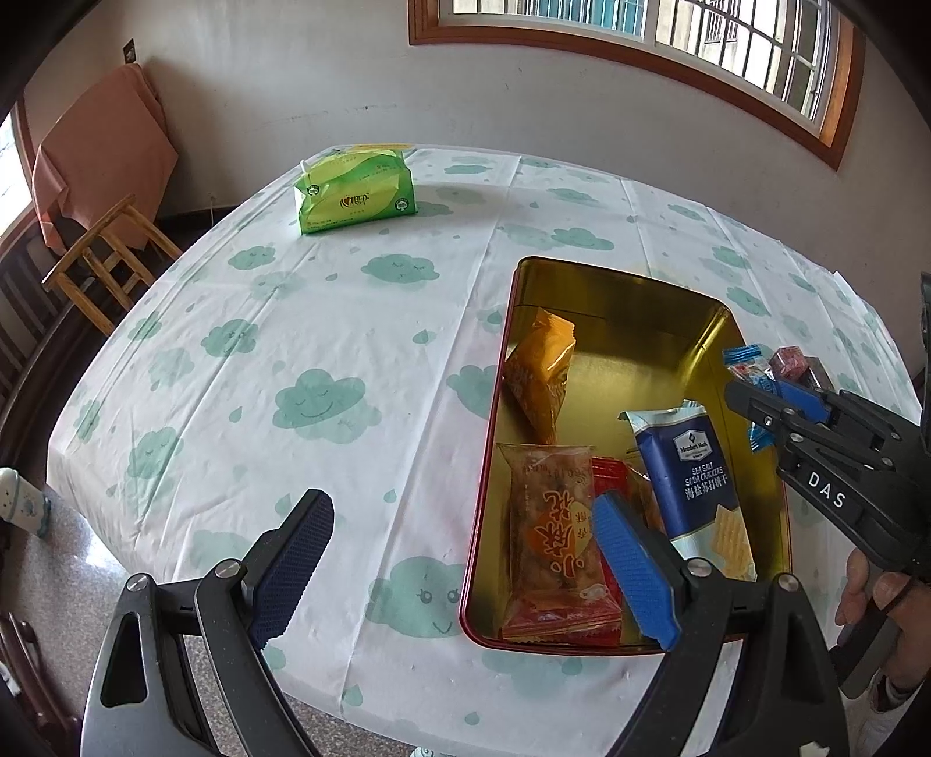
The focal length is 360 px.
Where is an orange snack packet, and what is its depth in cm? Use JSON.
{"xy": [538, 364], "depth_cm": 19.3}
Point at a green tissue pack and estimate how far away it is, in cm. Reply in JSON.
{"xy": [363, 182], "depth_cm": 32.4}
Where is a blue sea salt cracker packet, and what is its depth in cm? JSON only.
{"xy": [683, 456], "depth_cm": 15.8}
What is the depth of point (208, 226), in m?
1.534
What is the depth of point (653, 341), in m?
0.260
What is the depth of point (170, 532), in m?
0.167
